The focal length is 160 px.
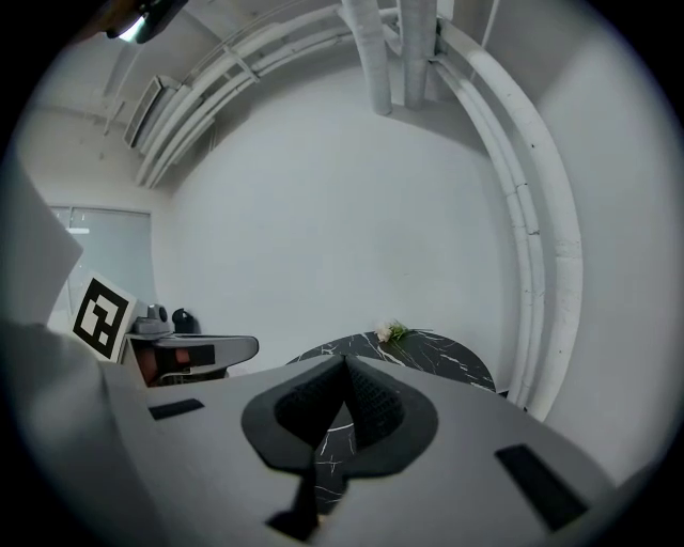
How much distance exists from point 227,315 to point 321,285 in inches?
41.19

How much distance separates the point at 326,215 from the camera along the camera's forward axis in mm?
941

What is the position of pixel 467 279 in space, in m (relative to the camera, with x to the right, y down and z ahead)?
(0.670, 0.035, 0.754)

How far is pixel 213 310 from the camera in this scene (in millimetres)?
1361

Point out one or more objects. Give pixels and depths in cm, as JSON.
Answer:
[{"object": "table", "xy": [428, 359], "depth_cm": 54.5}]

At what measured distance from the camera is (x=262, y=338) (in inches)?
46.62

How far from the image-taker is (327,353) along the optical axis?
2.579ft

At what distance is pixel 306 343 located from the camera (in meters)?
1.065

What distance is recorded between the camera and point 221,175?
3.918 feet

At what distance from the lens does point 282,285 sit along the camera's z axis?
107.3 centimetres

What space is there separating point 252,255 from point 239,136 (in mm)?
1217

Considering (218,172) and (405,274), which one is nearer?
(405,274)

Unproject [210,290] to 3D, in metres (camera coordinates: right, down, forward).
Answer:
(-1.337, 0.171, 1.343)

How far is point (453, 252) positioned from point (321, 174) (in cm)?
90.7

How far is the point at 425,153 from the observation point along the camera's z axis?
746 millimetres

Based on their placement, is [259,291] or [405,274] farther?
[259,291]

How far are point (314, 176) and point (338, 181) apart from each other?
16.8 centimetres

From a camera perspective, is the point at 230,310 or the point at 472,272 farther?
the point at 230,310
